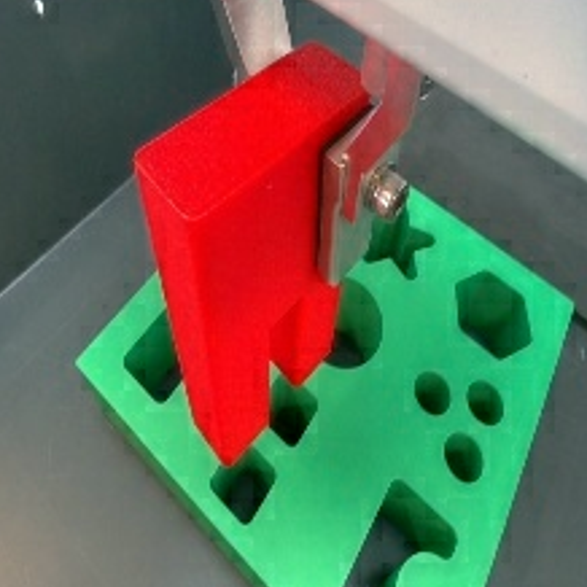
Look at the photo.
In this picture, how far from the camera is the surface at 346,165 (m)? 0.114 meters
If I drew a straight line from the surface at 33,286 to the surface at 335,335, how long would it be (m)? 0.233 meters
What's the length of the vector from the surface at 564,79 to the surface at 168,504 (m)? 0.257 meters
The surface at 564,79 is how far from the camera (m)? 0.062 meters
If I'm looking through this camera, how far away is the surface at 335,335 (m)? 0.318 meters
